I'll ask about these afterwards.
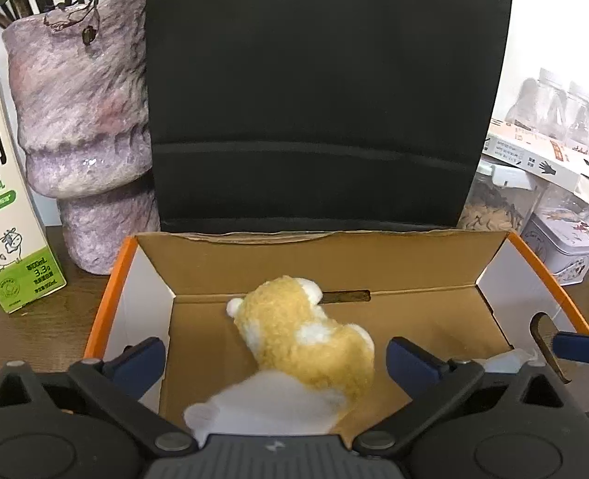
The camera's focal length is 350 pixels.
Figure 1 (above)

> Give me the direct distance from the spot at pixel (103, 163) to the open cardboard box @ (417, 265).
26.6 cm
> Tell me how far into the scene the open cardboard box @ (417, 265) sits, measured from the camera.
28.6 cm
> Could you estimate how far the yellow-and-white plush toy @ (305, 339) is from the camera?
19.1 cm
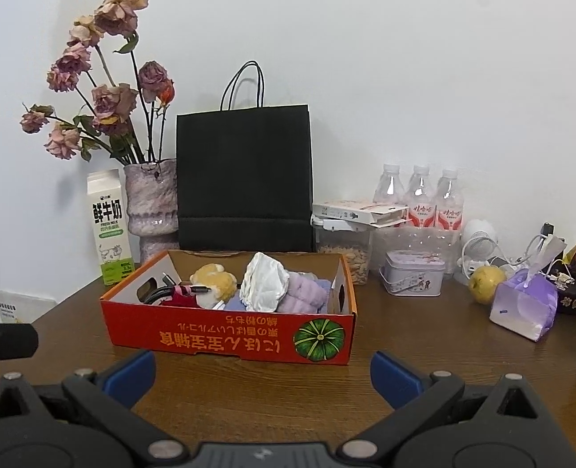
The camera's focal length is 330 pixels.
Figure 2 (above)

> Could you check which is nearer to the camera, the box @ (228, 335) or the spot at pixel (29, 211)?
the box @ (228, 335)
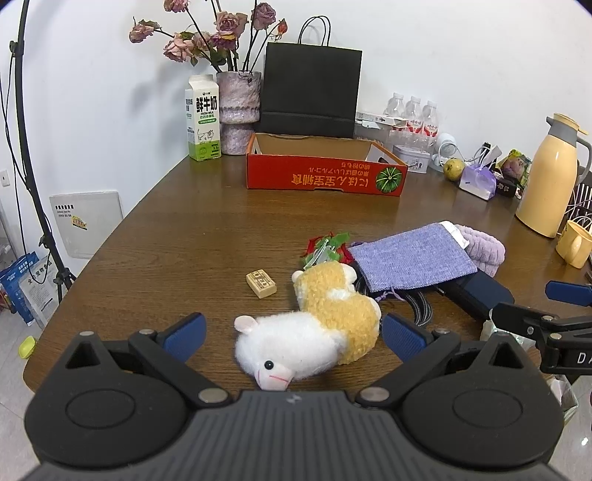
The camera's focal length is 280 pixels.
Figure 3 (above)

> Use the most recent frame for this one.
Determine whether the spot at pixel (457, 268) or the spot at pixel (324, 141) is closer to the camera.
the spot at pixel (457, 268)
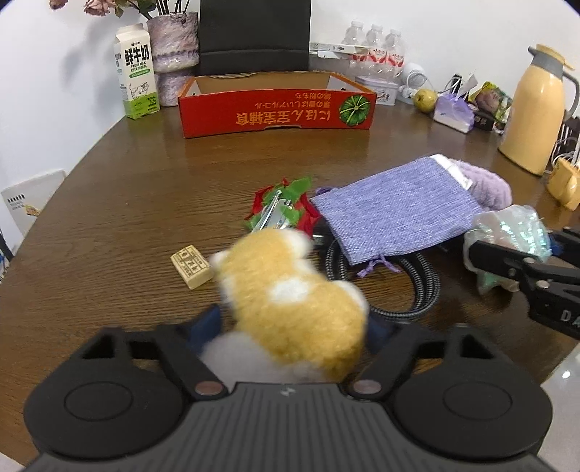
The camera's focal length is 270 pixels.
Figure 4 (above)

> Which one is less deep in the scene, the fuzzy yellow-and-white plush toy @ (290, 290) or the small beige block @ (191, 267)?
the fuzzy yellow-and-white plush toy
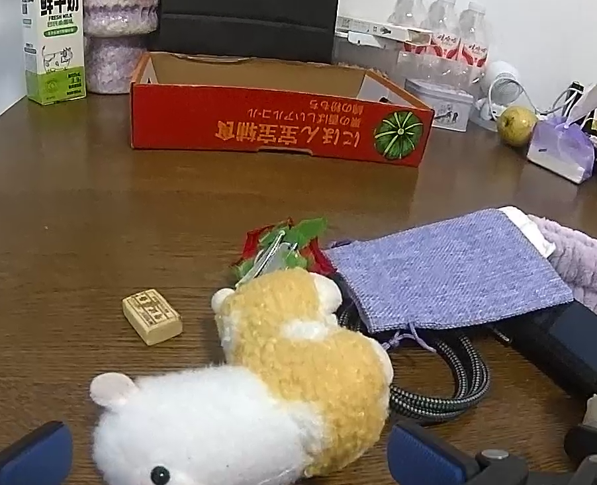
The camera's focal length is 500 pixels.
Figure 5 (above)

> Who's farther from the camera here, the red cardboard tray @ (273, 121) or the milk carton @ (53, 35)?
the milk carton
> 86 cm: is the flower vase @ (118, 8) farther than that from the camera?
no
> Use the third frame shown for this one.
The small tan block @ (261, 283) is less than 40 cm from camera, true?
yes
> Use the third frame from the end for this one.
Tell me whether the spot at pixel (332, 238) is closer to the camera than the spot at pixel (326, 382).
no
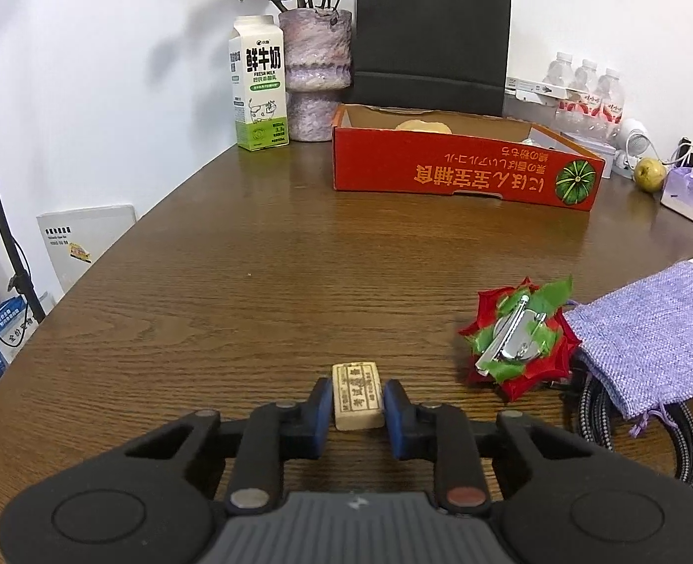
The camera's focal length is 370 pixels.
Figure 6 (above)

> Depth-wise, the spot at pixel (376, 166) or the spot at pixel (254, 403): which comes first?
the spot at pixel (254, 403)
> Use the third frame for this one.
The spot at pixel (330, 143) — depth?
70.3 cm
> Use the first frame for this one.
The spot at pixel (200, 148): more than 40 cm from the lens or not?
no
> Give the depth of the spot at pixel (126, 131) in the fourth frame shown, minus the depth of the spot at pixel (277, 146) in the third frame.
-24.7 cm
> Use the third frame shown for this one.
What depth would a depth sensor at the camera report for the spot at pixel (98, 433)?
3.7 cm
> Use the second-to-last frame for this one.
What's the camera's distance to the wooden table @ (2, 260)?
29.2 cm
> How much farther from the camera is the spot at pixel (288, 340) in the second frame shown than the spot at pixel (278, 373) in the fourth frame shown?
26.5 cm
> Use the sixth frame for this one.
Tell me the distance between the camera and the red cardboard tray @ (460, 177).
38.0 cm
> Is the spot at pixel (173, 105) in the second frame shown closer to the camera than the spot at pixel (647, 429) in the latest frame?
no
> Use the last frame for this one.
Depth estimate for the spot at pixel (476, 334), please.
17.6 cm
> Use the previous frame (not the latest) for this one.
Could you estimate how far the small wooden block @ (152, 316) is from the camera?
25.1 cm
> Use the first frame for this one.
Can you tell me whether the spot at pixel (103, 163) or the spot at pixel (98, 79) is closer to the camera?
the spot at pixel (98, 79)
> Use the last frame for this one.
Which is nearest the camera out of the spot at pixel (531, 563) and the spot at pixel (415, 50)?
the spot at pixel (531, 563)
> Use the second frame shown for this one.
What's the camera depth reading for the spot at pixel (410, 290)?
55.7 cm
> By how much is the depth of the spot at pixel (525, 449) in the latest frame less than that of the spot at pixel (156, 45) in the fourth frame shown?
36.5 cm
